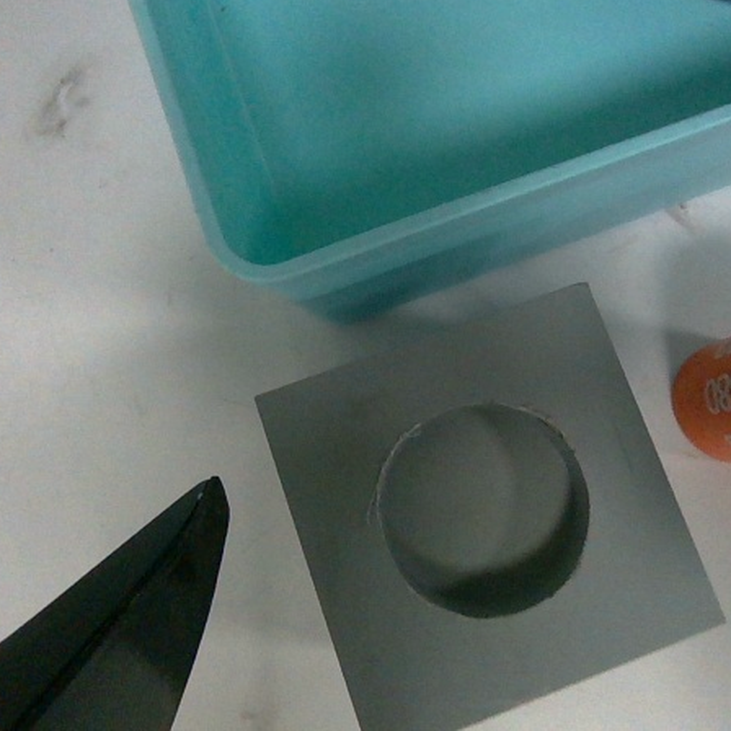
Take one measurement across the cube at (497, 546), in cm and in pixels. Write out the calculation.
Physical size ~ 8.6 cm
Endpoints: (425, 340), (549, 692)
Size in the image = sqrt((549 - 425)**2 + (692 - 340)**2) = 373 px
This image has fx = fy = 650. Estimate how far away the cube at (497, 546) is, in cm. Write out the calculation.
Depth = focal length * physical size / size in the image = 650 * 8.6 / 373 = 15.0 cm
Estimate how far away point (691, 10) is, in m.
0.261
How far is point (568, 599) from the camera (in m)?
0.150
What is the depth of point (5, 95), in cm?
26.0
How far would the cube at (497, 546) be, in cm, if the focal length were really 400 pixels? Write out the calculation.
Depth = focal length * physical size / size in the image = 400 * 8.6 / 373 = 9.2 cm
